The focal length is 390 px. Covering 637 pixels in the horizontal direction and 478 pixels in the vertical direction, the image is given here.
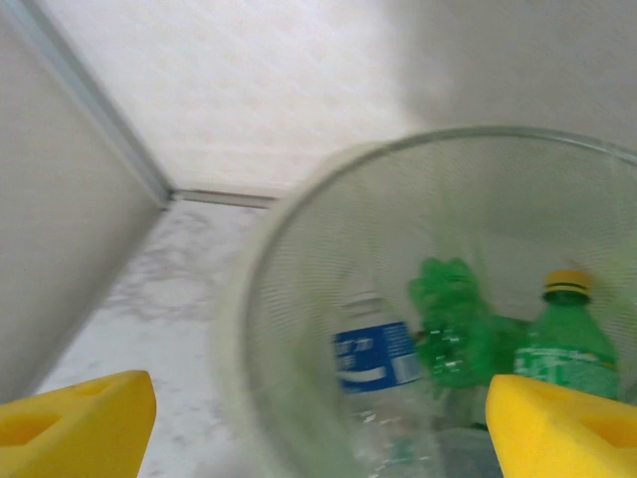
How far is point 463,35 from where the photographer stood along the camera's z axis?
0.391 meters

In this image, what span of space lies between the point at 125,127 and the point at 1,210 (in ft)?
0.812

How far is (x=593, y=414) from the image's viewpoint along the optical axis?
7.0 cm

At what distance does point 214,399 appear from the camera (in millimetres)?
506

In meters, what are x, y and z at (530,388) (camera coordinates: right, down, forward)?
(0.044, 0.030, 0.081)

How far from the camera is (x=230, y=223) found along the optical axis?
2.327 ft

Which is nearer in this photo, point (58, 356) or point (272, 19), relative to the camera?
point (272, 19)

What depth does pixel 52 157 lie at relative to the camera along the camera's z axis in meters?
0.641

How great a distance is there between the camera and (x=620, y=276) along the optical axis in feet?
0.874

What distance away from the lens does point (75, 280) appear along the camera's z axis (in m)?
0.700

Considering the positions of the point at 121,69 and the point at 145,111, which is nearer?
the point at 121,69

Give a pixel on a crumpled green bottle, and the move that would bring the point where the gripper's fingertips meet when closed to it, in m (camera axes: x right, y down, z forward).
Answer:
[447, 319], offset (0.101, 0.024, 0.215)

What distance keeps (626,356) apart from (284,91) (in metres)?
0.464

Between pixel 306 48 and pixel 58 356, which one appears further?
pixel 58 356

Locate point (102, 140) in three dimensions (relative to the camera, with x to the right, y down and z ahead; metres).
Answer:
(-0.400, -0.188, 0.720)

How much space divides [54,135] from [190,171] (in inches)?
9.06

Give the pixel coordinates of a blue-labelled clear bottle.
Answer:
(373, 361)

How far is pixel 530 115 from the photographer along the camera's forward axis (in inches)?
17.06

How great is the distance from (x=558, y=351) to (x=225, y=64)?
502mm
